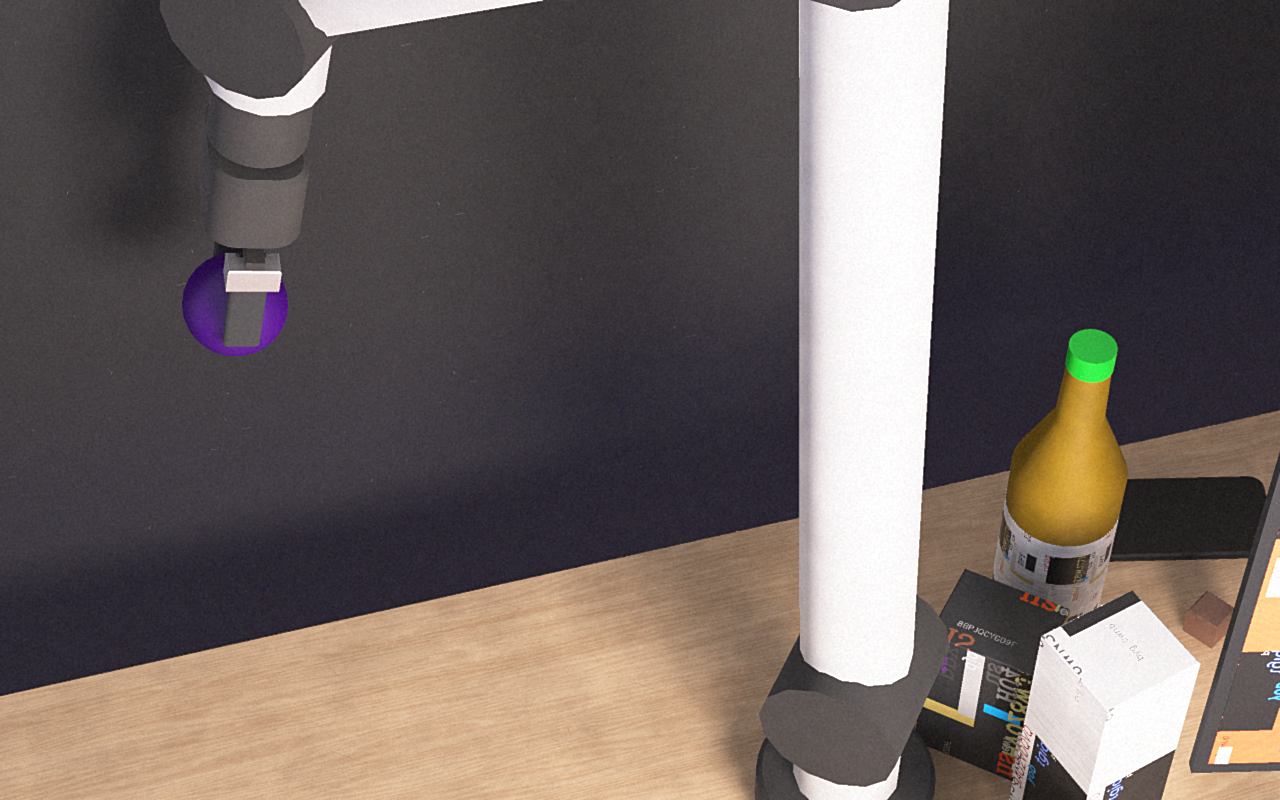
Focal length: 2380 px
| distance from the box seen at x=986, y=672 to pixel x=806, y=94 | 0.54 m |
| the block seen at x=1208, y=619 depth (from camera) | 1.69 m |
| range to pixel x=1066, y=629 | 1.47 m |
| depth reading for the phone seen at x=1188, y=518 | 1.77 m |
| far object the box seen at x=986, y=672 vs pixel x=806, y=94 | The box seen at x=986, y=672 |
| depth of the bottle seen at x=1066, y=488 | 1.54 m |
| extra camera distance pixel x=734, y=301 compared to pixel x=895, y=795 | 0.26 m |
